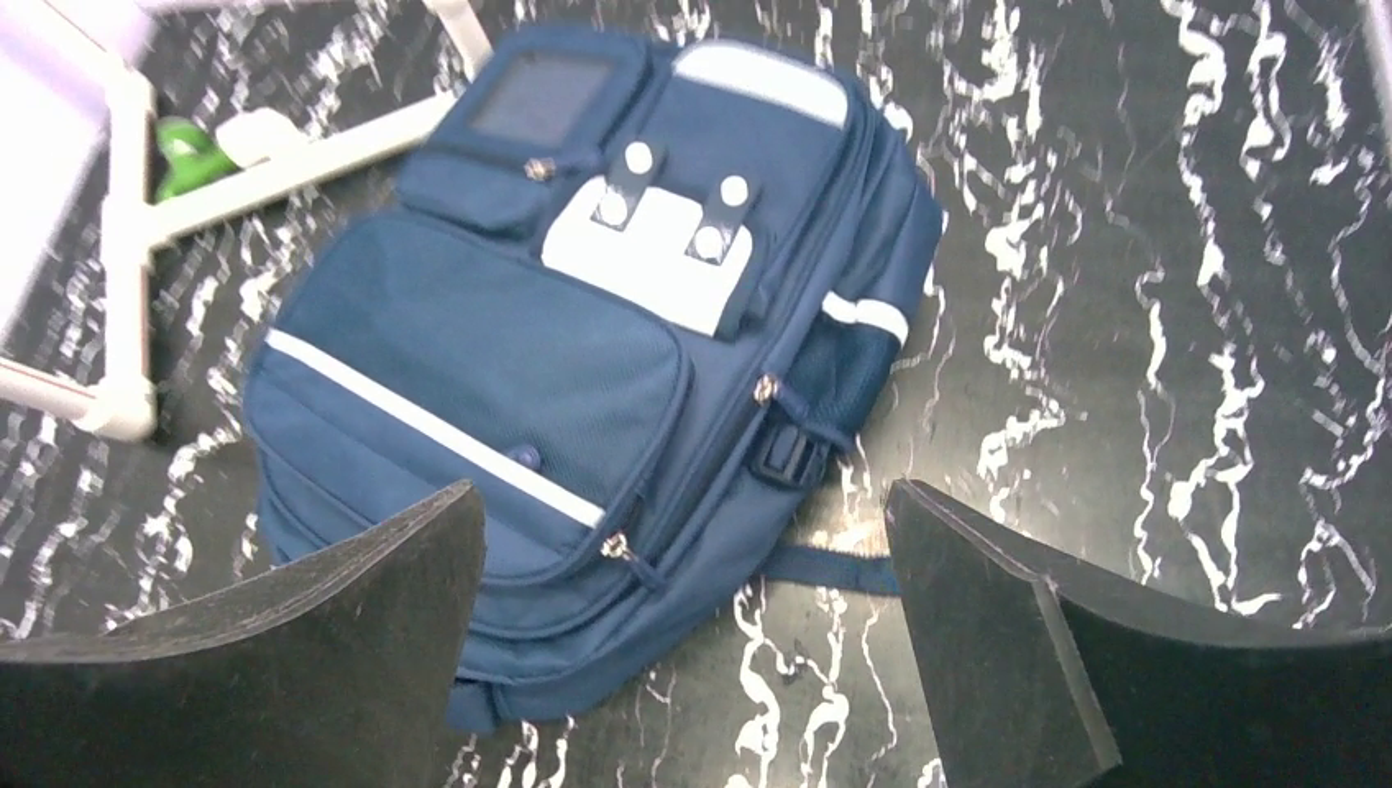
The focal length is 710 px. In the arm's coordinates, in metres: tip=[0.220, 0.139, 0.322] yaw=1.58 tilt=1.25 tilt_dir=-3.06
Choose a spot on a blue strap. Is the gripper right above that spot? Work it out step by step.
Blue strap: pixel (805, 565)
Where the gripper would land: (799, 613)
Offset right in the image ~ 0.005 m
Offset up in the image ~ 0.028 m
Image right, in the arm's axes = (cos(yaw), sin(yaw)) = (cos(1.58), sin(1.58)) = (-0.009, 1.000)
Image up, in the arm's axes = (-sin(yaw), cos(yaw)) = (-1.000, -0.009)
Move = offset right * image right + offset up * image up = 0.005 * (-0.009, 1.000) + 0.028 * (-1.000, -0.009) = (-0.028, 0.005) m
Target = tip + move = (0.220, 0.139) + (-0.028, 0.005) = (0.192, 0.144) m
Distance to move = sqrt((-0.028)**2 + 0.005**2) = 0.028 m
Lined up (within 0.02 m)? 0.028 >= 0.02, so no
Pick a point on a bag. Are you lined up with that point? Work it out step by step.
Bag: pixel (596, 335)
Where the gripper would land: (799, 613)
Offset right in the image ~ -0.081 m
Offset up in the image ~ 0.124 m
Image right, in the arm's axes = (cos(yaw), sin(yaw)) = (cos(1.58), sin(1.58)) = (-0.009, 1.000)
Image up, in the arm's axes = (-sin(yaw), cos(yaw)) = (-1.000, -0.009)
Move = offset right * image right + offset up * image up = -0.081 * (-0.009, 1.000) + 0.124 * (-1.000, -0.009) = (-0.123, -0.082) m
Target = tip + move = (0.220, 0.139) + (-0.123, -0.082) = (0.097, 0.057) m
Distance to move = sqrt((-0.123)**2 + (-0.082)**2) = 0.148 m
Lined up (within 0.02 m)? 0.148 >= 0.02, so no
